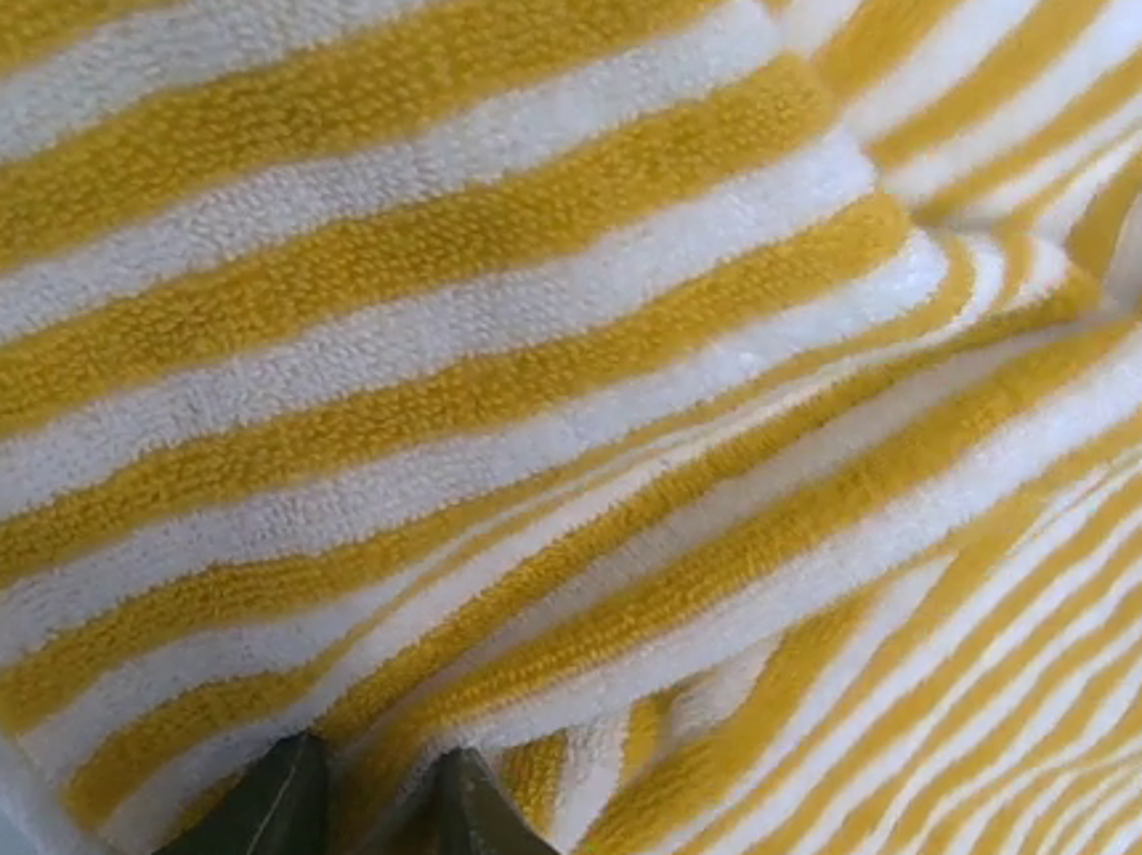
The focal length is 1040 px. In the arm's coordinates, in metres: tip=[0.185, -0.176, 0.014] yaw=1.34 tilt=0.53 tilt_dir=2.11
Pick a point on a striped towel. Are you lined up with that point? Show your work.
Striped towel: pixel (678, 375)
Spot straight below the gripper: (376, 755)
Error right in the picture ≈ 0.039 m
Error up in the picture ≈ 0.053 m
Picture right, in the arm's axes = (cos(yaw), sin(yaw)) = (cos(1.34), sin(1.34)) = (0.229, 0.973)
Picture up, in the arm's axes = (-sin(yaw), cos(yaw)) = (-0.973, 0.229)
Move = error right × picture right + error up × picture up = 0.039 × (0.229, 0.973) + 0.053 × (-0.973, 0.229) = (-0.043, 0.050) m
New position = tip + move = (0.185, -0.176) + (-0.043, 0.050) = (0.142, -0.126) m
Length of the move = √((-0.043)² + 0.050²) = 0.066 m
Lined up (within 0.02 m)? 0.066 ≥ 0.02, so no
